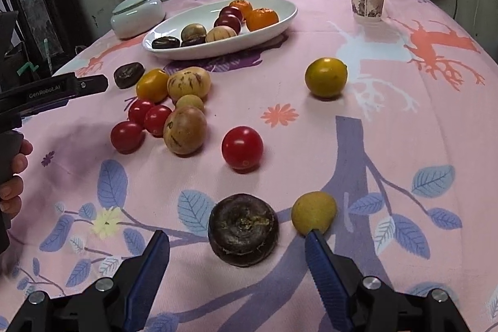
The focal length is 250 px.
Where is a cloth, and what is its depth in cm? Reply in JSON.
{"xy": [437, 166], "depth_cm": 14.8}
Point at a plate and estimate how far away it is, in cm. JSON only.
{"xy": [204, 15], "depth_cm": 42.7}
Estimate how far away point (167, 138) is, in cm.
19.6
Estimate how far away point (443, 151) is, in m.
0.153
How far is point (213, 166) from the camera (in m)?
0.197
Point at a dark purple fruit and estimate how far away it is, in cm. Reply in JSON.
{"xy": [242, 224], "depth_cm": 13.9}
